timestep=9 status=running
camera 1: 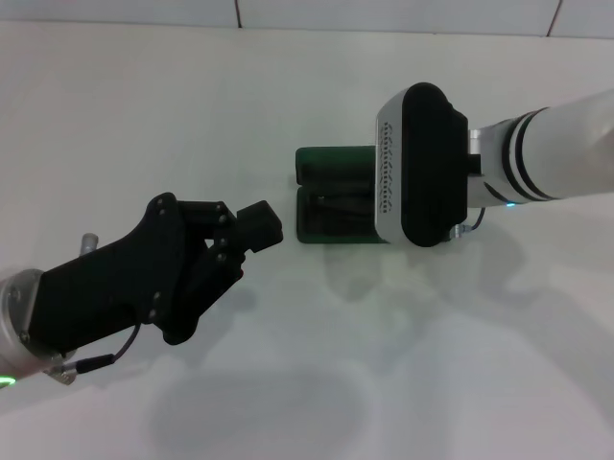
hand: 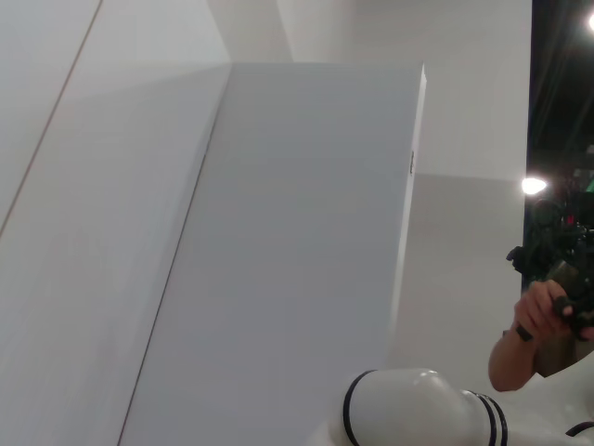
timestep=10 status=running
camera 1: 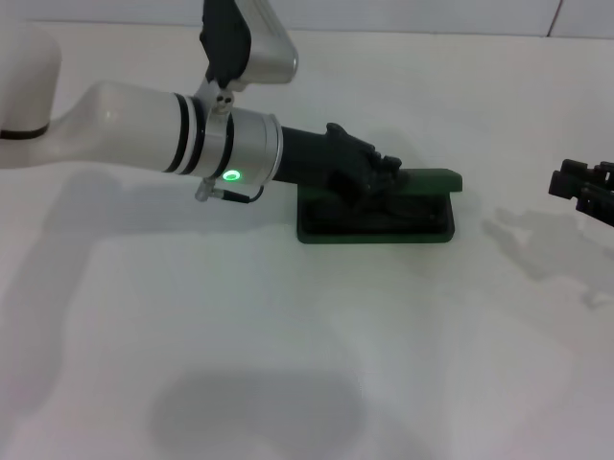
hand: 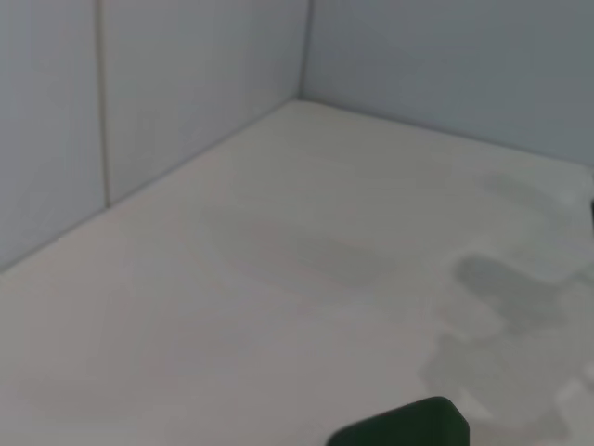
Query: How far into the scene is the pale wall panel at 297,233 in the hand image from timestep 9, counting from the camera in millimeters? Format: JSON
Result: {"result_mm": 961}
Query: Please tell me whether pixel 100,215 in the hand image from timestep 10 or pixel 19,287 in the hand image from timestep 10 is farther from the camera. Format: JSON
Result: {"result": "pixel 100,215 in the hand image from timestep 10"}
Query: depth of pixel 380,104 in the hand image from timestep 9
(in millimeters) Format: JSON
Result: {"result_mm": 1060}
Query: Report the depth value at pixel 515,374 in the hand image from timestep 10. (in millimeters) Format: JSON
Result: {"result_mm": 350}
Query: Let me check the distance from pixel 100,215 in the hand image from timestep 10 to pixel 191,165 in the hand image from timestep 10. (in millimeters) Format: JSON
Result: {"result_mm": 112}
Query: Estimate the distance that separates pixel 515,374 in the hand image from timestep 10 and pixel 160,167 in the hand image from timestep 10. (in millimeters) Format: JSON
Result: {"result_mm": 331}
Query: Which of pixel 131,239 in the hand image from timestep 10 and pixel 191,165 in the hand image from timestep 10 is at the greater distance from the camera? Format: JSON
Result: {"result": "pixel 191,165 in the hand image from timestep 10"}
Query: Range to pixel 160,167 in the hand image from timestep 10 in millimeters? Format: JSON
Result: {"result_mm": 506}
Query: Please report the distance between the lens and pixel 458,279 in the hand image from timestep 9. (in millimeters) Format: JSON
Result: {"result_mm": 1976}
